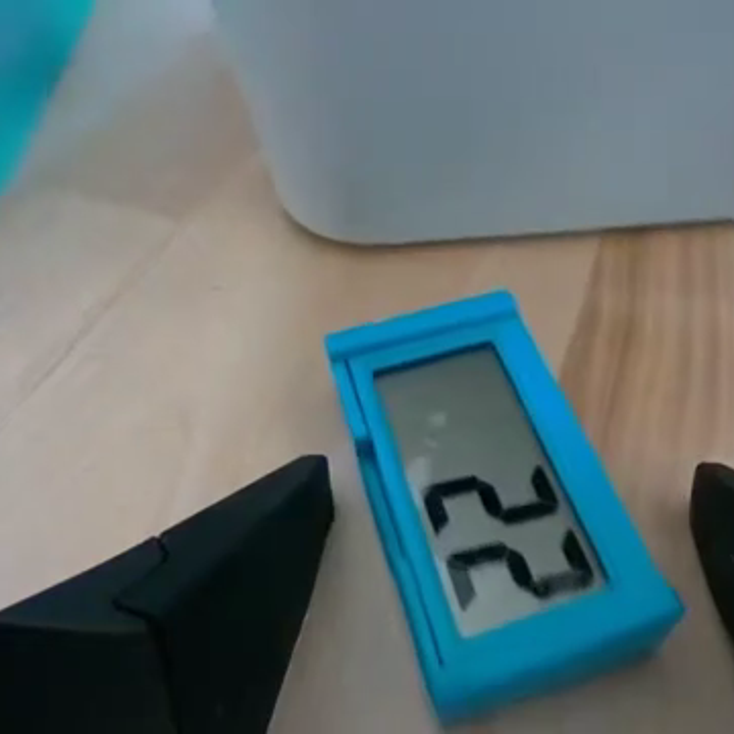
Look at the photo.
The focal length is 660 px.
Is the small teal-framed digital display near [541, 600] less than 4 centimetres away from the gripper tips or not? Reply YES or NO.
YES
